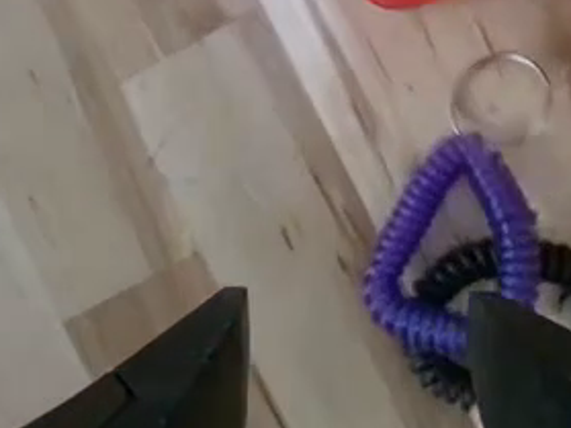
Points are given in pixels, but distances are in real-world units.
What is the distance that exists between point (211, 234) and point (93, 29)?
63 millimetres

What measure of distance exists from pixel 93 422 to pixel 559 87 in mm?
139

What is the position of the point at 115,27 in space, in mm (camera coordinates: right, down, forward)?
(-45, -49, 177)

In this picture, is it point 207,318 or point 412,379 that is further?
point 412,379

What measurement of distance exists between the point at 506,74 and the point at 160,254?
10.0 cm

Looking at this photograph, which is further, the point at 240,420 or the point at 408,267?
the point at 408,267

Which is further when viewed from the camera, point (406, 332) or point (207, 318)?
point (406, 332)

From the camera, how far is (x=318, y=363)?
0.568 feet

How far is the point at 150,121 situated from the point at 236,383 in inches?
4.30

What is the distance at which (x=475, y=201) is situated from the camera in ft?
0.54

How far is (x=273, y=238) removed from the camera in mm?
173

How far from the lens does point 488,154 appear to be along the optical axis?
15.4cm

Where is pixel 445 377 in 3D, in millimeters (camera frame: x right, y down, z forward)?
(39, 40, 160)

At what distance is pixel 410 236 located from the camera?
15.8cm

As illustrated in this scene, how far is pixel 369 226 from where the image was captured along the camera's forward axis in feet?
0.56

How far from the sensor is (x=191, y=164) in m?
0.18

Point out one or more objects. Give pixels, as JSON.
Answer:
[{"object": "black coil ring", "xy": [549, 283]}, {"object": "purple coil ring", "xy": [445, 242]}, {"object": "small metal ring", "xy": [504, 91]}]

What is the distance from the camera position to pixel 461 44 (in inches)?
6.45
